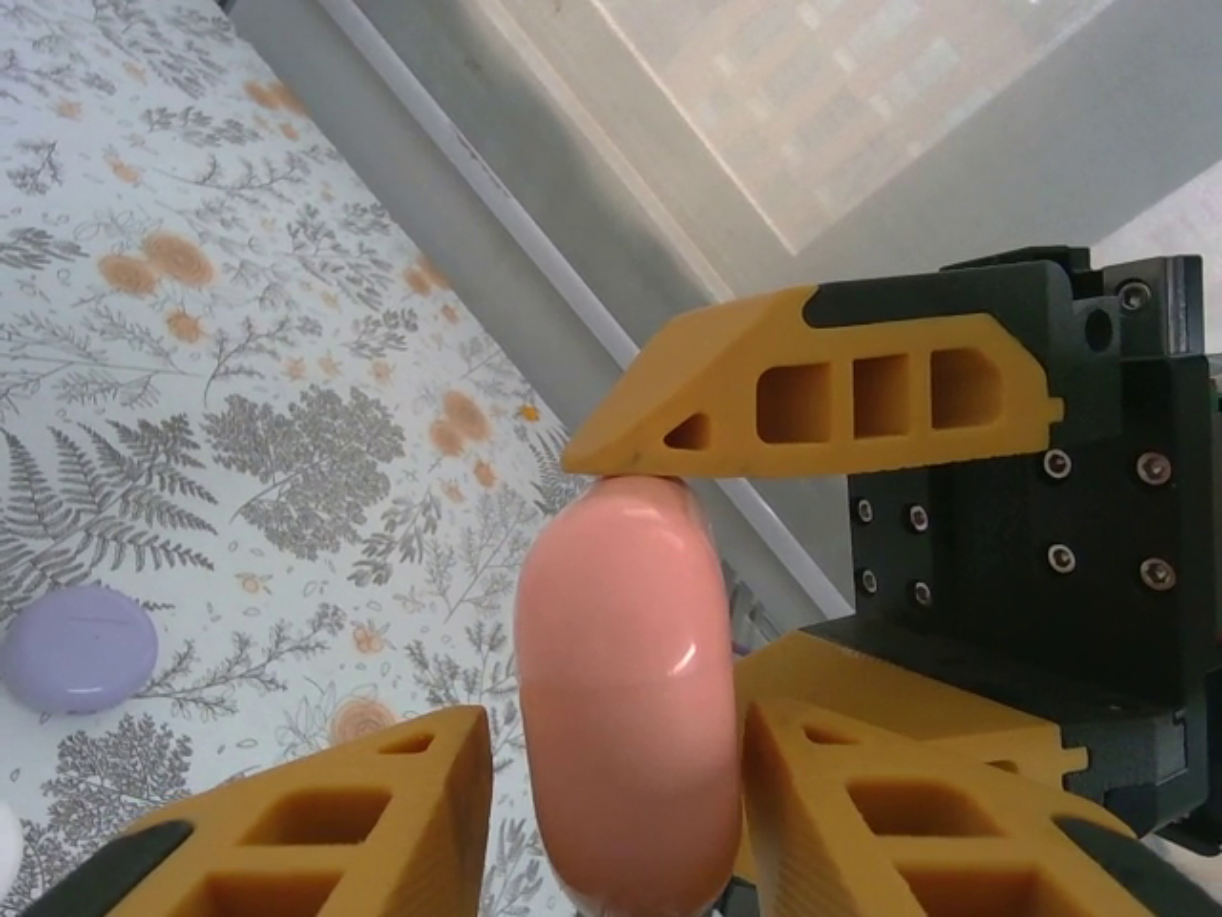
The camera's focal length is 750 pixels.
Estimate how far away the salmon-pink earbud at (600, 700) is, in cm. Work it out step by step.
Real size ≈ 2.0 cm
Edge pixels: (523, 705), (732, 692)
Apparent size = sqrt((732 - 523)^2 + (705 - 692)^2) = 209 px
Distance = focal length * real size / apparent size = 750 * 2.0 / 209 = 7.2 cm
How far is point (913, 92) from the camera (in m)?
0.641
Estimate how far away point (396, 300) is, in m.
0.607
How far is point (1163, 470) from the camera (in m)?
0.109
